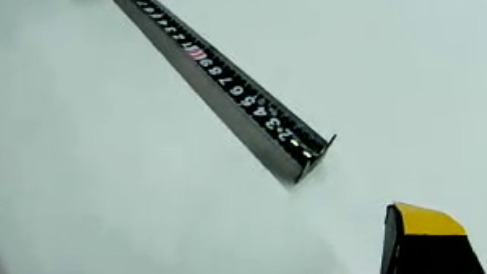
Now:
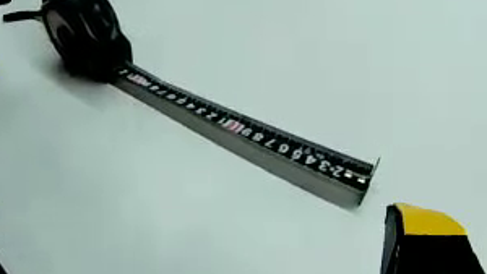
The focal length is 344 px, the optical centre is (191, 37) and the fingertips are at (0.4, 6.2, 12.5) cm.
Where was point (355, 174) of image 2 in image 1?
[302, 145]
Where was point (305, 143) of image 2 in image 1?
[263, 93]
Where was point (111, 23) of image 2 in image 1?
out of view
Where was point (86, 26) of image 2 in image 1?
out of view
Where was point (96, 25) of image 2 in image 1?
out of view
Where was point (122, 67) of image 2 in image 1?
out of view
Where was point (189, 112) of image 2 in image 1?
[159, 29]
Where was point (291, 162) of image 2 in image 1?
[238, 108]
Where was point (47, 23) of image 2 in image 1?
out of view
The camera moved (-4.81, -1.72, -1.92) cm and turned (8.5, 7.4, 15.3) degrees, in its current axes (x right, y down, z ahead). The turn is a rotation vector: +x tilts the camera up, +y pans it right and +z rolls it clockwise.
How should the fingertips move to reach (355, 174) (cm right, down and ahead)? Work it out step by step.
Match in image 1: (302, 145)
Lens distortion: too large to triangulate
Estimated depth ~ 18.1 cm
Right of the camera ~ 10.0 cm
Down from the camera ~ 8.4 cm
Offset = (right, down, depth) - fingertips = (10.0, 8.4, 18.1) - (0.4, 6.2, 12.5) = (9.6, 2.2, 5.6) cm
If I closed now, would that point be between the fingertips? no
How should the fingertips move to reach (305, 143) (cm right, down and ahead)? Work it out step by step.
Match in image 1: (263, 93)
Lens distortion: too large to triangulate
Estimated depth ~ 21.0 cm
Right of the camera ~ 7.5 cm
Down from the camera ~ 7.0 cm
Offset = (right, down, depth) - fingertips = (7.5, 7.0, 21.0) - (0.4, 6.2, 12.5) = (7.1, 0.8, 8.5) cm
If I closed now, would that point be between the fingertips? no
